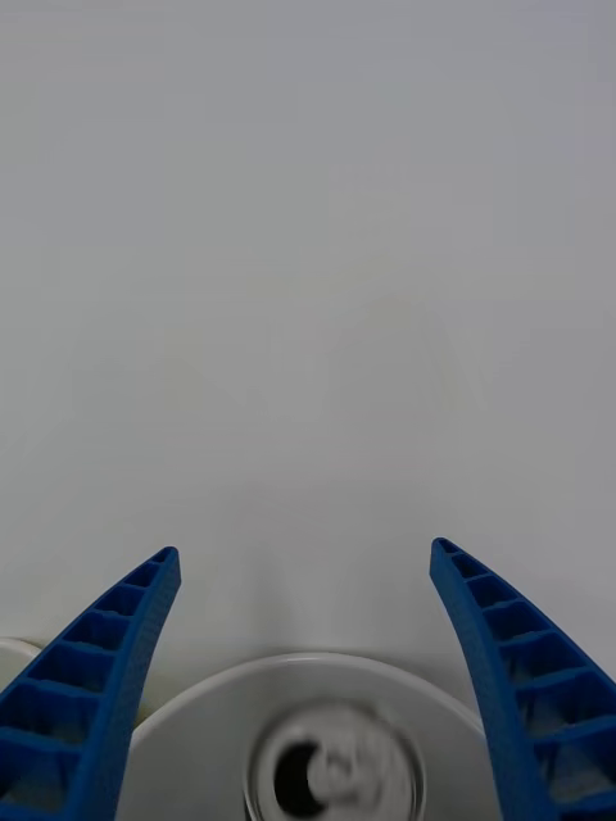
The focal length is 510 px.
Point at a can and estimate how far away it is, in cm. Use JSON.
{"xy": [327, 760], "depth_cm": 26.0}
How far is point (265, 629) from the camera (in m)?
0.26
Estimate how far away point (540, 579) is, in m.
0.22
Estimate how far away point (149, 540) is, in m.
0.24
